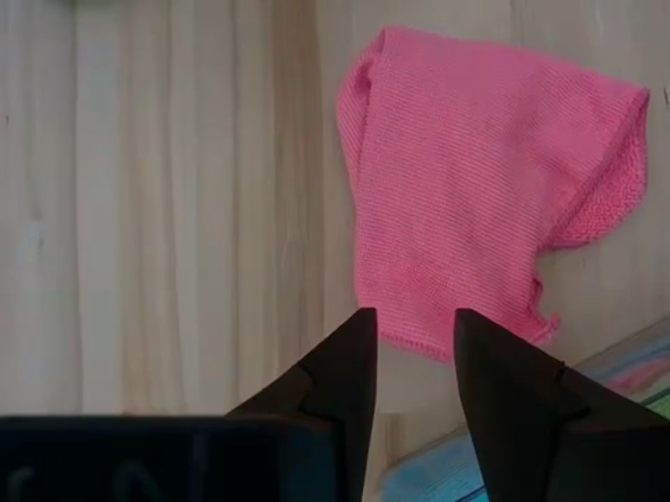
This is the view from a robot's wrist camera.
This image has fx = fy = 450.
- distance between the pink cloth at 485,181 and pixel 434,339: 7.9 centimeters.
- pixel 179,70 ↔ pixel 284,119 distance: 6.8 centimeters.
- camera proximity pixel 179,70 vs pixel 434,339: Pixel 434,339.
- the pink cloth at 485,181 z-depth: 21.3 centimeters.
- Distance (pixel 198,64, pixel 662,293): 29.4 centimeters.
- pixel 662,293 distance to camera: 23.4 centimeters.
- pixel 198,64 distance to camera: 27.0 centimeters.
